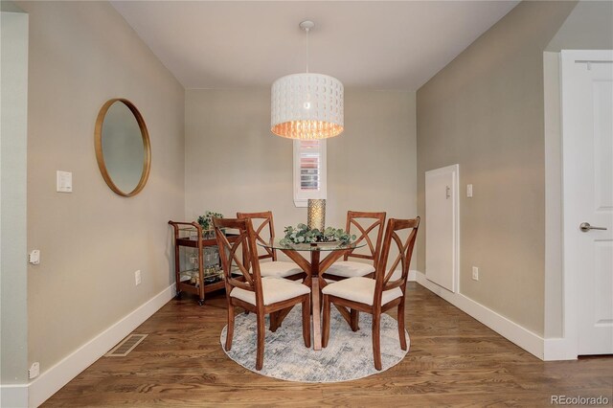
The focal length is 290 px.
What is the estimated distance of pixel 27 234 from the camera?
143cm

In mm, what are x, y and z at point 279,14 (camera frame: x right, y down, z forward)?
(-207, -1434, 2207)

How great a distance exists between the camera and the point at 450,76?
9.89 feet

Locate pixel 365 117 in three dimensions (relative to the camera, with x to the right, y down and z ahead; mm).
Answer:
(763, -1123, 3773)

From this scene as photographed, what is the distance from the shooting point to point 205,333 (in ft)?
7.52

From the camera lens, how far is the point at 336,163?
3.75 metres

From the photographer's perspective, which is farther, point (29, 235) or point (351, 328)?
point (351, 328)

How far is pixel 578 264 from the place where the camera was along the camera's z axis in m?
1.88

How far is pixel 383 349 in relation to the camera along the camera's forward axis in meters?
2.04

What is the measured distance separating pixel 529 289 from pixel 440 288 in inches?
47.6

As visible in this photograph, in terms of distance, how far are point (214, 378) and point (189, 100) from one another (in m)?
3.19

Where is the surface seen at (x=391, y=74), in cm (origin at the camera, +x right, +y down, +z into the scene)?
(96, -147, 330)

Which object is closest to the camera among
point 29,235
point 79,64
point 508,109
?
point 29,235

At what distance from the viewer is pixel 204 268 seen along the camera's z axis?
323 centimetres

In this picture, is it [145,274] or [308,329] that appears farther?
[145,274]

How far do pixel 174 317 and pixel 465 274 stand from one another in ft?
8.90

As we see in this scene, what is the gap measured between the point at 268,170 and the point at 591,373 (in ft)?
10.7

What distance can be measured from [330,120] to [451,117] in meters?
1.63

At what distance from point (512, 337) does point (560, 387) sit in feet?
1.73

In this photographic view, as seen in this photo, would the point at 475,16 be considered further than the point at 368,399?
Yes

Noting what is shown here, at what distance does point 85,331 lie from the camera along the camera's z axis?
1.85m

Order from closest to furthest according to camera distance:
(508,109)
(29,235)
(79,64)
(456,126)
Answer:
1. (29,235)
2. (79,64)
3. (508,109)
4. (456,126)

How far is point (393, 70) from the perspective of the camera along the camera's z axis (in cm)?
321
